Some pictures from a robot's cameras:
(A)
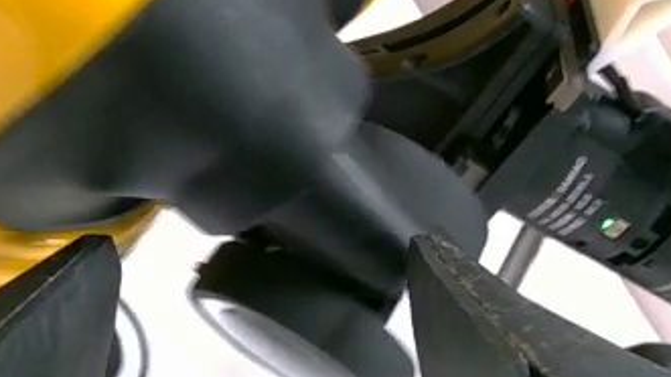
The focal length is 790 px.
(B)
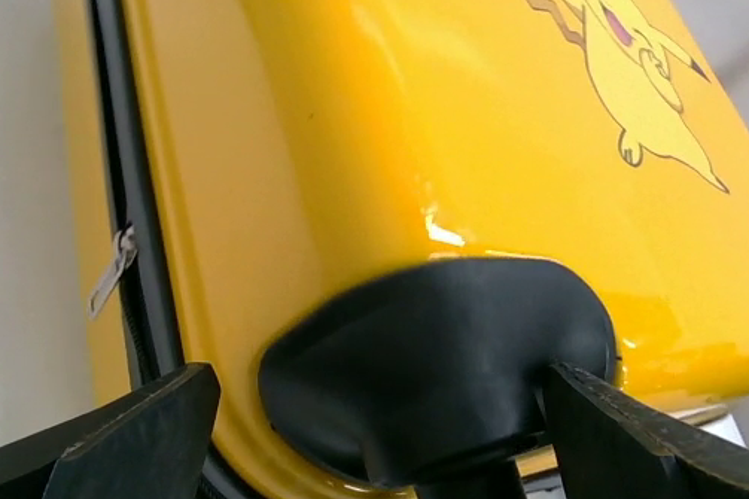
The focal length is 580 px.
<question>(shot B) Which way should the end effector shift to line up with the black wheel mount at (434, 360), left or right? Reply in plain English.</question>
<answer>I'm going with right.</answer>
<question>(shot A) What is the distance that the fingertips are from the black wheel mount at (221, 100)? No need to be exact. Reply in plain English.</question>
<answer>0.03m, roughly.</answer>
